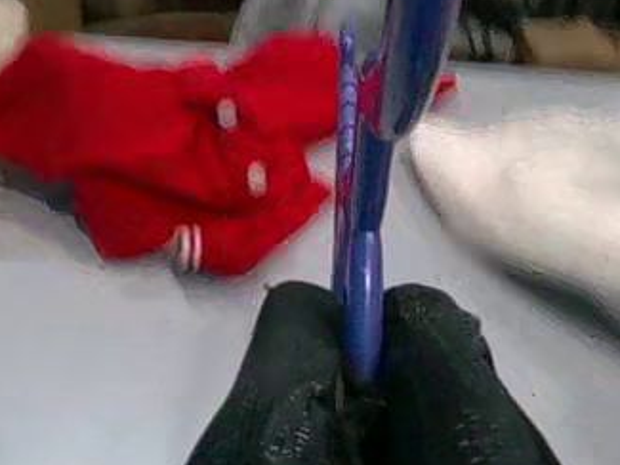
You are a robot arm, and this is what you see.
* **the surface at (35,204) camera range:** 0.453 metres
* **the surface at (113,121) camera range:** 0.406 metres
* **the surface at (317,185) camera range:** 0.454 metres
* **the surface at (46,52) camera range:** 0.416 metres
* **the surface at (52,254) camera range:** 0.405 metres
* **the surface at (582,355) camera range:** 0.354 metres
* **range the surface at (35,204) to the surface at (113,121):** 0.086 metres
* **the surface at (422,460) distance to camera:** 0.066 metres
